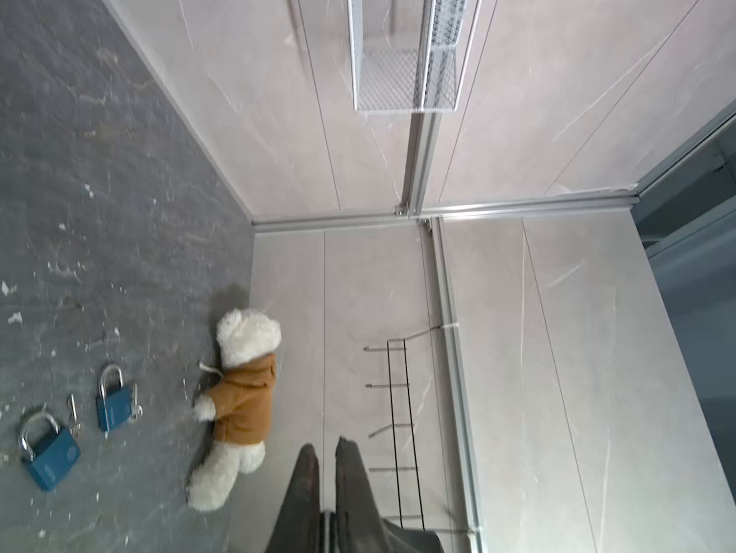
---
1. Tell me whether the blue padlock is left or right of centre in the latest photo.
left
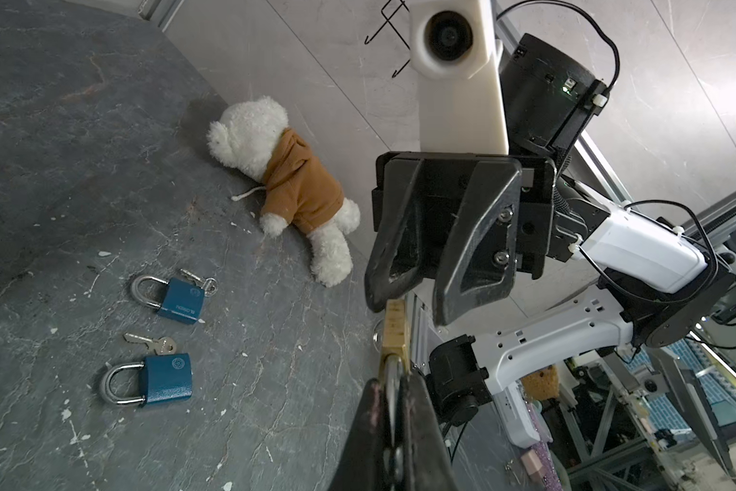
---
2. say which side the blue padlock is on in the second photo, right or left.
left
